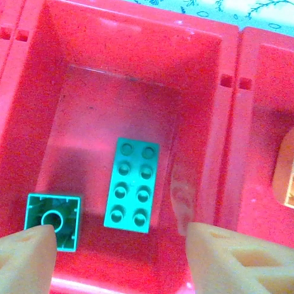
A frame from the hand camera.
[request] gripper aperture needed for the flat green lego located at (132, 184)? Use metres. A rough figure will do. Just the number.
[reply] 0.03
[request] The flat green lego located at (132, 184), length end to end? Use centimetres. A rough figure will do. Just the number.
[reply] 6
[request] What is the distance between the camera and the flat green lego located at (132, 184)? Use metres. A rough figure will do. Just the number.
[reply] 0.18
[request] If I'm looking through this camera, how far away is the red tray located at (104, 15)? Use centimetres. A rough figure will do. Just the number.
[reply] 14
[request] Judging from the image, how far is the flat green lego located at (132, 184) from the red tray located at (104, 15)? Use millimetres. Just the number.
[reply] 110
